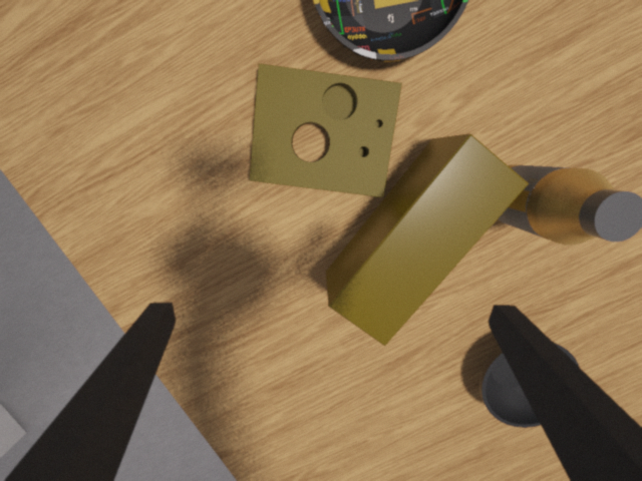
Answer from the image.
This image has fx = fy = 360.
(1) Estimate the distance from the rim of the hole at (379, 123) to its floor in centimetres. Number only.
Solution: 1
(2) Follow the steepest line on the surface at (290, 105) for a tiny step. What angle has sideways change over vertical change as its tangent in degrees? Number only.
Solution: 90
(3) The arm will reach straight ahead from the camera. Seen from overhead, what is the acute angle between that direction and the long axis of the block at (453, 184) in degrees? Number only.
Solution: 40
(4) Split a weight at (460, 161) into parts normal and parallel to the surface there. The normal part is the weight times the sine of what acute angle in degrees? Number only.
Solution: 90
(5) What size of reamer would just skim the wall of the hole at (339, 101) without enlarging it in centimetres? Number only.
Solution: 3
